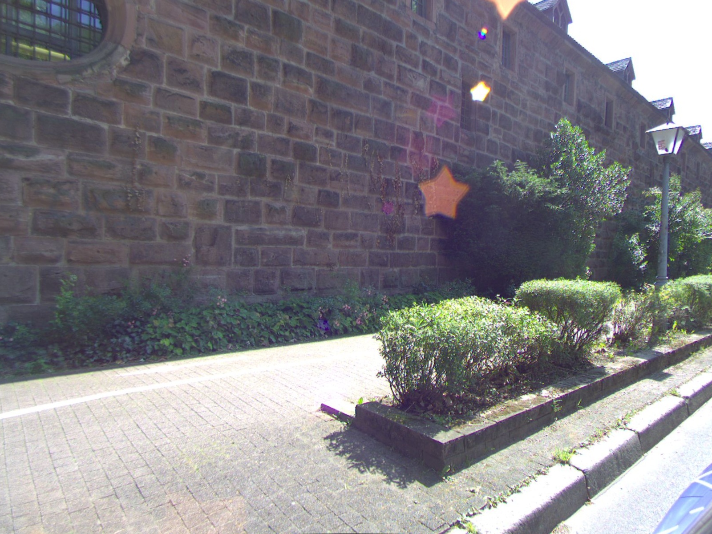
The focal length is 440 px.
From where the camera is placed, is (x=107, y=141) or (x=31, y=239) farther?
(x=107, y=141)

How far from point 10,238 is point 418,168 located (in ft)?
26.2

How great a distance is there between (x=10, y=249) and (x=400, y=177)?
7398mm

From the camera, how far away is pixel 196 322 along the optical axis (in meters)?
6.02

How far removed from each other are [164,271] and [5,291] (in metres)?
1.95

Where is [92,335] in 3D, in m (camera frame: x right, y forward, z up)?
(-3.23, 5.42, -0.81)

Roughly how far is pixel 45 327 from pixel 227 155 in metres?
3.66

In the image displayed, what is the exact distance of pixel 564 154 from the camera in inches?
474

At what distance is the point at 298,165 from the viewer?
8.39m

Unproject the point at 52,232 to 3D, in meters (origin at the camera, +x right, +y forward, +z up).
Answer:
(-4.04, 5.85, 0.44)

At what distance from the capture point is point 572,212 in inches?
454

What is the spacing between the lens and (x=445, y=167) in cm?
1123

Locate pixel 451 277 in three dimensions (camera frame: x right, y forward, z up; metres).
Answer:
(2.52, 11.69, -0.25)

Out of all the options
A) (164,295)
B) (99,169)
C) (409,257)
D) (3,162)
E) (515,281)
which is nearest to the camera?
(3,162)

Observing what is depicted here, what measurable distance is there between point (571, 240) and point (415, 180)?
16.3 ft

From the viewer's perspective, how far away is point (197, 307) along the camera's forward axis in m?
6.43

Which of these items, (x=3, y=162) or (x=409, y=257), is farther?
(x=409, y=257)

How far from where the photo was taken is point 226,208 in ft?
24.4

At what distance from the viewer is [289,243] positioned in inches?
328

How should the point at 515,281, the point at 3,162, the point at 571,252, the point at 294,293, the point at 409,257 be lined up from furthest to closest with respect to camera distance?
the point at 571,252 → the point at 515,281 → the point at 409,257 → the point at 294,293 → the point at 3,162

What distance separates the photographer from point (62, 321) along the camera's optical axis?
17.2 ft

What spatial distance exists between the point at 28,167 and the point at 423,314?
6.59 m
